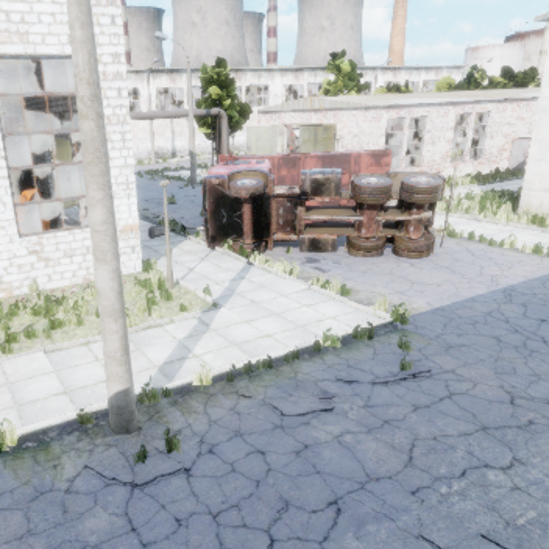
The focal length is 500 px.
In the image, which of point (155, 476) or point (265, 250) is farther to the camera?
point (265, 250)

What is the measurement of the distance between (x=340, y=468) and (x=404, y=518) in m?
1.17

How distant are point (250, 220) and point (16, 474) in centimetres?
1327

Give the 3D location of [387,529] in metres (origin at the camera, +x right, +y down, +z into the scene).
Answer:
(1.42, 3.33, 6.70)

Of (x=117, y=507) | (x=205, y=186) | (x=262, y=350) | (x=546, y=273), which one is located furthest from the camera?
(x=205, y=186)

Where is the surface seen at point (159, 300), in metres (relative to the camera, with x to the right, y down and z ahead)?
(-3.47, 0.78, 14.48)

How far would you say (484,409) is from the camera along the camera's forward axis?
959cm

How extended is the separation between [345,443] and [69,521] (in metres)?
4.47

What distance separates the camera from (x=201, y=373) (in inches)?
387

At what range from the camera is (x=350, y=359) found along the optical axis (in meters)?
11.3

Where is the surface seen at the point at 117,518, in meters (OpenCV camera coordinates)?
(-2.17, 3.37, 6.45)

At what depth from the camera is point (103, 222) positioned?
711 centimetres

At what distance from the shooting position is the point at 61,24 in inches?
542

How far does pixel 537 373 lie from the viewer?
1096 cm

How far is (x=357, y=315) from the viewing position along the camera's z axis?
44.8 feet

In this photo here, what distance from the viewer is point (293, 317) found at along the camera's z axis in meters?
13.4

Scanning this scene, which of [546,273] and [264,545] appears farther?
[546,273]

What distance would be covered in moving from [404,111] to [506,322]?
2267 centimetres

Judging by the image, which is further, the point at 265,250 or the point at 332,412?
the point at 265,250

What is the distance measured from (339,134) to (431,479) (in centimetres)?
2674

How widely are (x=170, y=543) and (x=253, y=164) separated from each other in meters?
16.0

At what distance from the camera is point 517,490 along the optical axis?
7.61 meters

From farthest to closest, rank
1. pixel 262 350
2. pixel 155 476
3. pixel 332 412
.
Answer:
pixel 262 350 → pixel 332 412 → pixel 155 476
